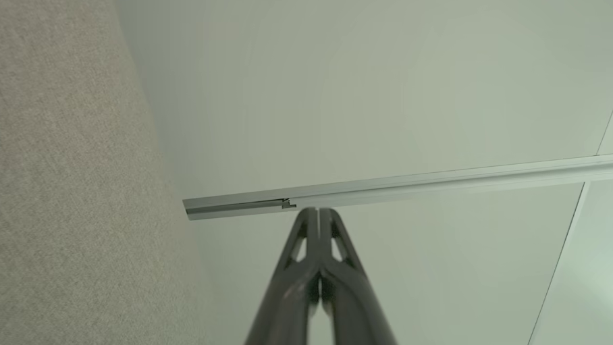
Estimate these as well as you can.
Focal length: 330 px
Input: Calculate the distance from point <30, 171> to point <477, 125>. Measure in cm. Round it. Number only.
Output: 73
Input: Not the pixel distance, the real one: how far is point <155, 235> from point <40, 274>? Measure in cm. Round it. Number only.
Output: 15
Input: What is the distance between point <202, 332> and point <82, 207>, measured point to point? Measure in cm. Round it. Number only.
Output: 27
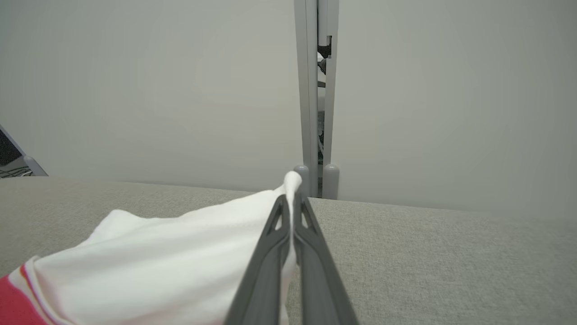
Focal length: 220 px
Input: Calculate the distance from point <409, 229> to point <436, 258>. Measure in cm. Round it. Number only.
Output: 4
Input: Not the pixel distance, the real one: how far is point <475, 264> from point <432, 288>? Measure in cm. Round it. Number only.
Output: 5
Input: What is the distance between point <480, 225> and point <426, 231>, measured point to point? Measure in cm. Round it. Number only.
Output: 5
